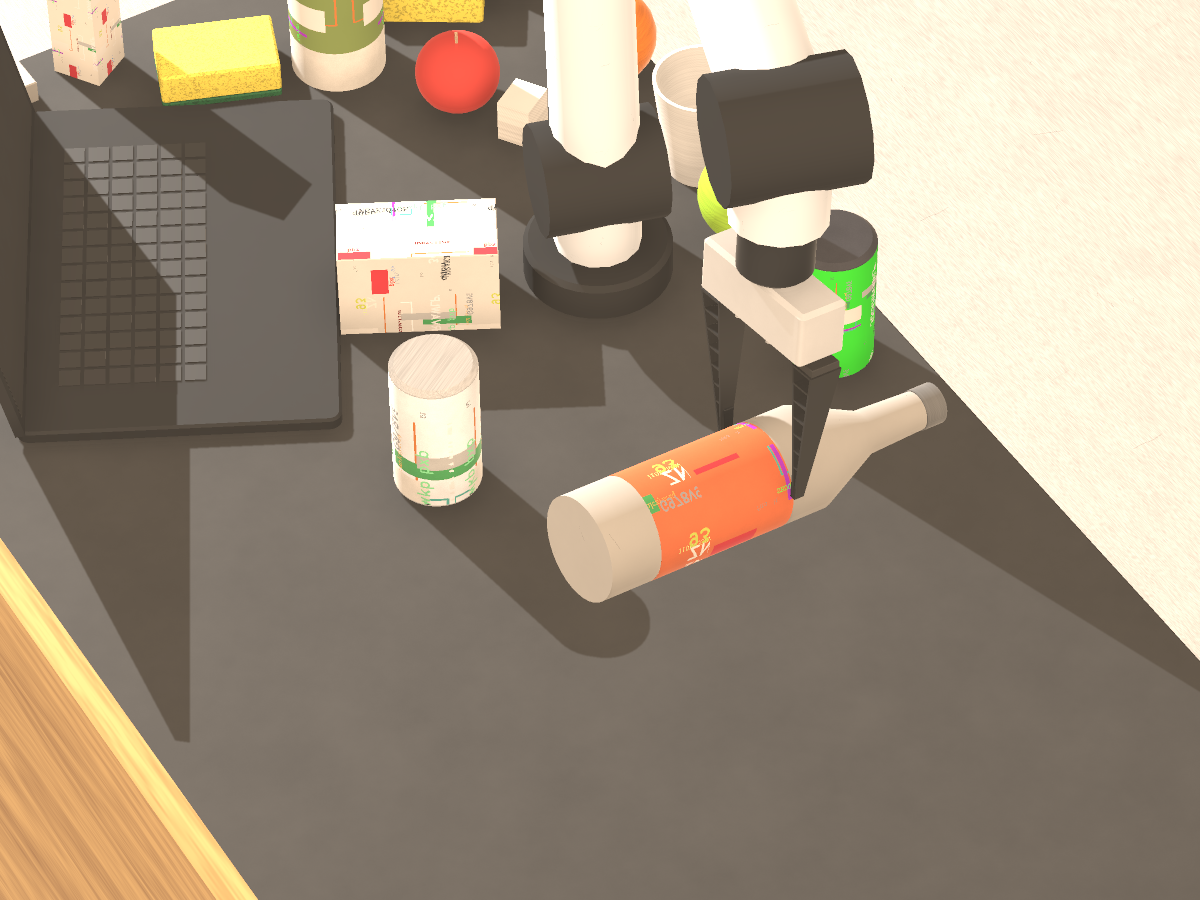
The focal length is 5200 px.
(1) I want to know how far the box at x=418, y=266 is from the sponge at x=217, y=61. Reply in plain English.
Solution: About 0.32 m, straight-line.
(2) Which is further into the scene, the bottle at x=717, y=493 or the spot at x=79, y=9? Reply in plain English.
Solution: The spot at x=79, y=9 is further away.
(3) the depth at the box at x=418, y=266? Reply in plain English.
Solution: I'd estimate 3.92 m.
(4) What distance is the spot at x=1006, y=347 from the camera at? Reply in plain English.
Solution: 5.02 m, roughly.
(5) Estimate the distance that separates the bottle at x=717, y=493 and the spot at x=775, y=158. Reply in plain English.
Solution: My estimate is 0.27 m.
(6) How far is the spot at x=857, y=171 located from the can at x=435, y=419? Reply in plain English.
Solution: About 0.54 m.
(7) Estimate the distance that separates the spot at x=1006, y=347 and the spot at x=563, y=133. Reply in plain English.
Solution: Best guess: 1.21 m.
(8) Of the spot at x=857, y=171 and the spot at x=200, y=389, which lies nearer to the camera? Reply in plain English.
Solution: the spot at x=857, y=171
